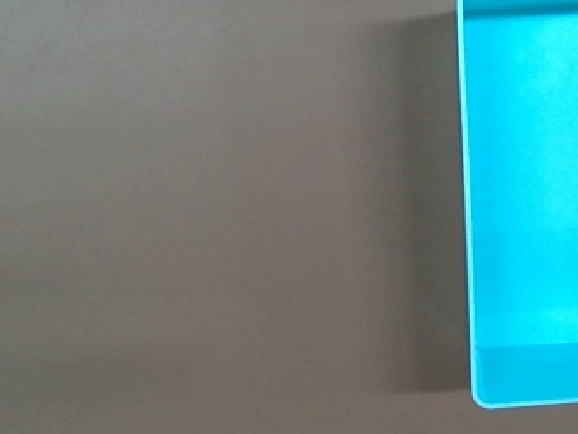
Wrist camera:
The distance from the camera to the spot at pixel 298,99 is 580 mm.
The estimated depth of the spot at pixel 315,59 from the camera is 571 mm.
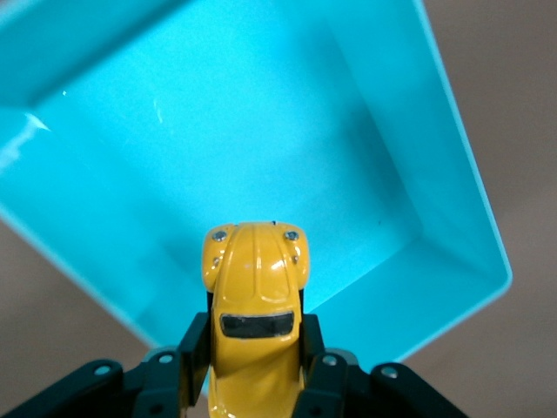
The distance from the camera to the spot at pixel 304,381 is 128 mm.
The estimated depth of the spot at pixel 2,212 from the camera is 169 mm.
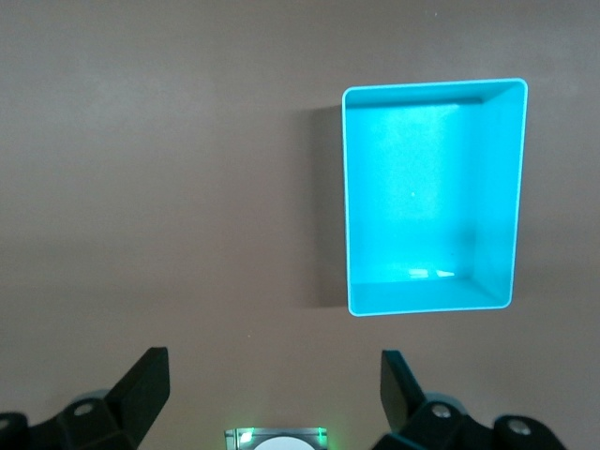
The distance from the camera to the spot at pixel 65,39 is 545 mm.
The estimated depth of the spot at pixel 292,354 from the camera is 660 mm.
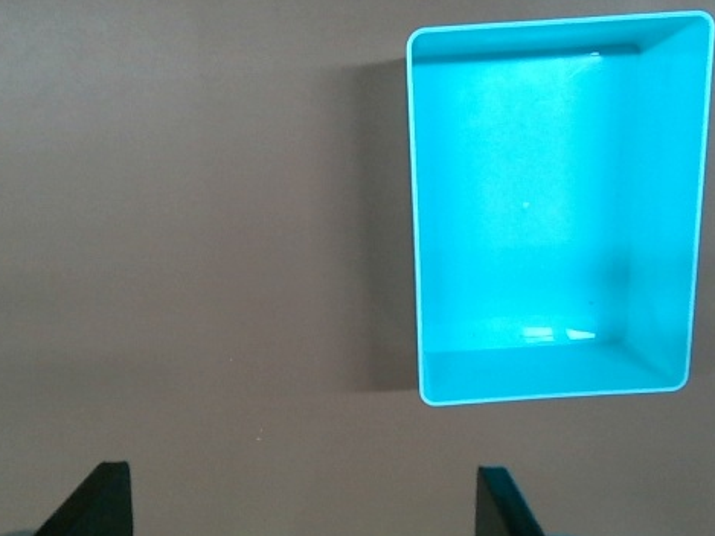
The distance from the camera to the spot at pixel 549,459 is 658 mm.
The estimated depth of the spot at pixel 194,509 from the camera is 664 mm.
